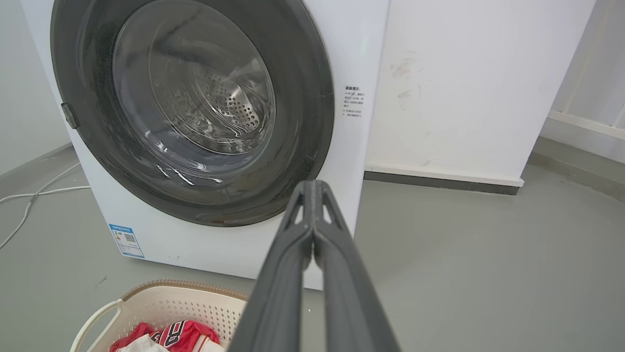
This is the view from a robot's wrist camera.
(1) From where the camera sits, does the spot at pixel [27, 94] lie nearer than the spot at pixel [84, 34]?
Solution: No.
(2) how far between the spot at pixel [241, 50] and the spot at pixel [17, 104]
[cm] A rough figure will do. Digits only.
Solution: 119
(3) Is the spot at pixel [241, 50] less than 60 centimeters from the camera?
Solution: Yes.
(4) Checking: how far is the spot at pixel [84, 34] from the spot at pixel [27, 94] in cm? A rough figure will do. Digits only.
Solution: 100
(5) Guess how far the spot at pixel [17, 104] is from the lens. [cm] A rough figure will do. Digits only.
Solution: 99
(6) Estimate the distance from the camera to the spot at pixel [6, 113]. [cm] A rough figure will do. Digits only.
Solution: 96
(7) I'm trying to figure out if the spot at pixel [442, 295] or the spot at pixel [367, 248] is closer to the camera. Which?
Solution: spot at pixel [442, 295]
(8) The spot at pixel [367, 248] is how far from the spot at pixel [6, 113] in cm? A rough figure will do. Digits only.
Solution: 143
